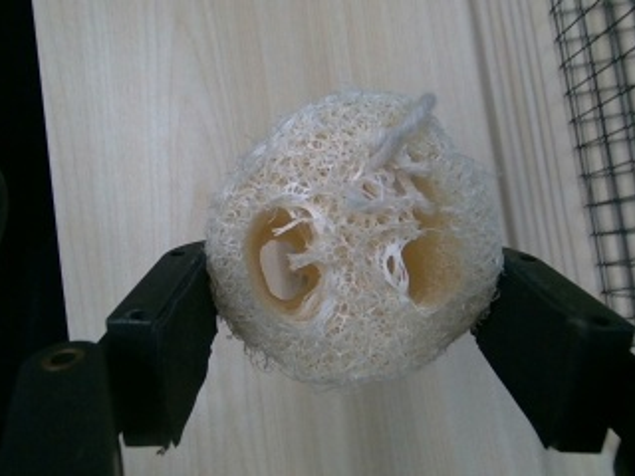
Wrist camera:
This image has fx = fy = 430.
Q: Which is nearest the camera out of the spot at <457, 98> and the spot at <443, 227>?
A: spot at <443, 227>
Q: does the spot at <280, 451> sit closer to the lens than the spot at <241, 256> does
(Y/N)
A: N
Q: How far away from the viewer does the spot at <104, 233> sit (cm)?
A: 19.6
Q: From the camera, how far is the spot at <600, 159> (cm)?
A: 20.4
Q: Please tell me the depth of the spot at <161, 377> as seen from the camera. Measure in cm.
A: 6.8
